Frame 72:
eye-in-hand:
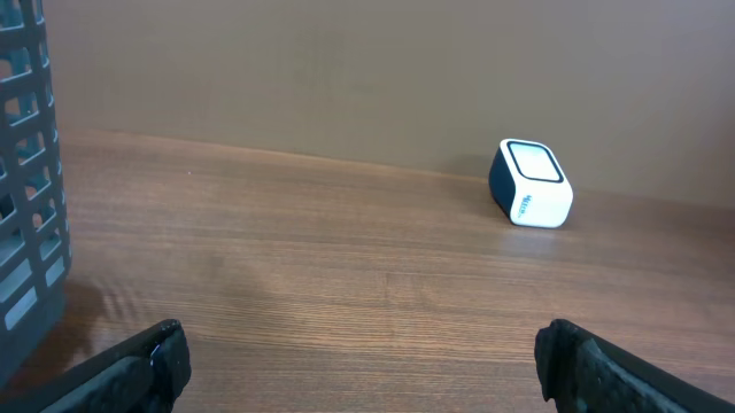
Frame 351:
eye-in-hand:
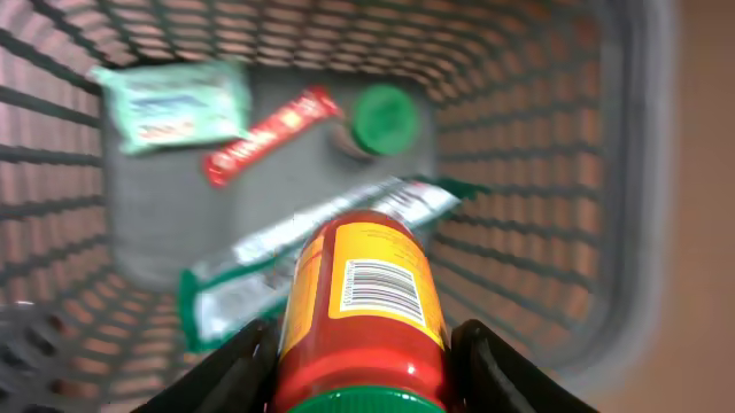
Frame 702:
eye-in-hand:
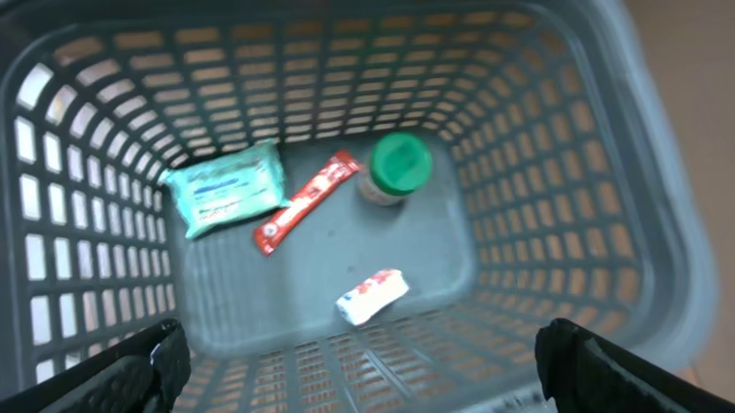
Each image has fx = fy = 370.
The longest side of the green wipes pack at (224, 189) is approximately 119 mm.
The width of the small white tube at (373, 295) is 37 mm.
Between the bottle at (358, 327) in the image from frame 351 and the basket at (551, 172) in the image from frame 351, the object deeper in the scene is the basket.
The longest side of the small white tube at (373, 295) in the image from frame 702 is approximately 77 mm.
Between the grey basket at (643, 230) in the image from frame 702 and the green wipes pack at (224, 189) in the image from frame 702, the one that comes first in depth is the grey basket.
